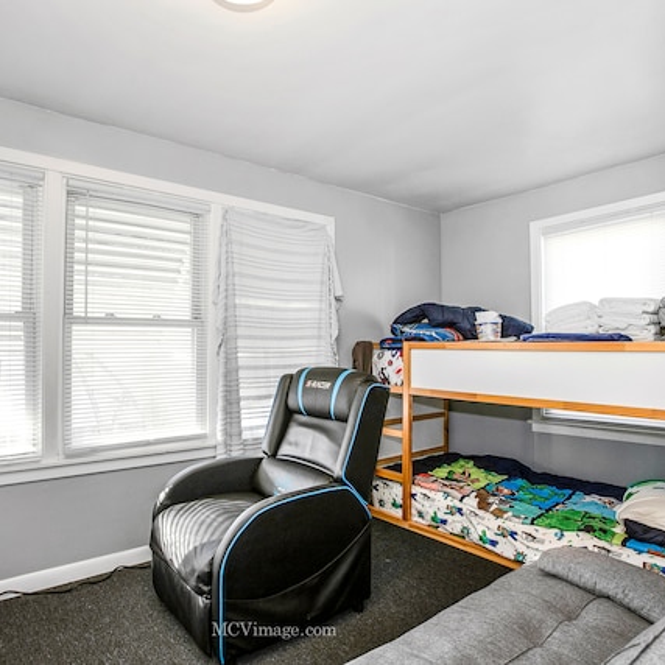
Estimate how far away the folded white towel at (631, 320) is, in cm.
248.6
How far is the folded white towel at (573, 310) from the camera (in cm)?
274.6
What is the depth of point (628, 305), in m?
2.47
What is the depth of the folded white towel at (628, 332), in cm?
242.0
